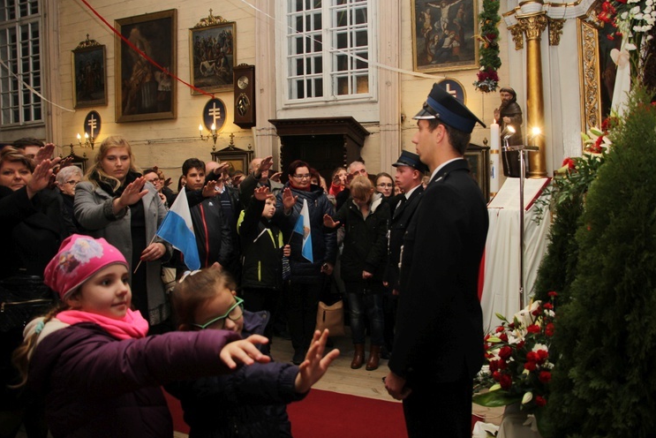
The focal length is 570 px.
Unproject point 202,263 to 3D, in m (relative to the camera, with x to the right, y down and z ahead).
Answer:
(-1.00, 0.36, 4.53)

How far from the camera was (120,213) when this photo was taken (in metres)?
3.22

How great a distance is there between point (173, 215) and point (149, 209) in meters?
0.18

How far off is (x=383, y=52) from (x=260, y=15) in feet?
8.63

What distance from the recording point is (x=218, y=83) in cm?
1130

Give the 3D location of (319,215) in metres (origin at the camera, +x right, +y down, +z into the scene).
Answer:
(-0.08, -0.04, 5.20)

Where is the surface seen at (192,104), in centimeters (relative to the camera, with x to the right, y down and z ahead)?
(-280, -237, 1171)

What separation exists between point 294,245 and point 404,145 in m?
5.25

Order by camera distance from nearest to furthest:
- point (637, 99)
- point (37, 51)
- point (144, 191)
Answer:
point (637, 99), point (144, 191), point (37, 51)

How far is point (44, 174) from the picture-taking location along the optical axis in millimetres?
2653

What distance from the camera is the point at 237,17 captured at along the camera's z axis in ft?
36.2

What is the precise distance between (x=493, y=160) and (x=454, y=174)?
4561 millimetres

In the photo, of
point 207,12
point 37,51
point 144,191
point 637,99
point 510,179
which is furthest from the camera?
point 37,51

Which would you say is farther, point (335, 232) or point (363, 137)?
point (363, 137)

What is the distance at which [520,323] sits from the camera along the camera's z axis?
270 cm

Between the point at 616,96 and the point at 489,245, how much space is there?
256 cm

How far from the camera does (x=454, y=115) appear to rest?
219cm

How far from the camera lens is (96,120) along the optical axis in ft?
42.4

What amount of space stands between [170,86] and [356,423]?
9.84 m

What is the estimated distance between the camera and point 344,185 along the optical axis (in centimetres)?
650

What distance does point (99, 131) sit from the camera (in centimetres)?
1289

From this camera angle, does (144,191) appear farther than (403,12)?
No

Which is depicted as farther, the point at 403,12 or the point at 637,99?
the point at 403,12
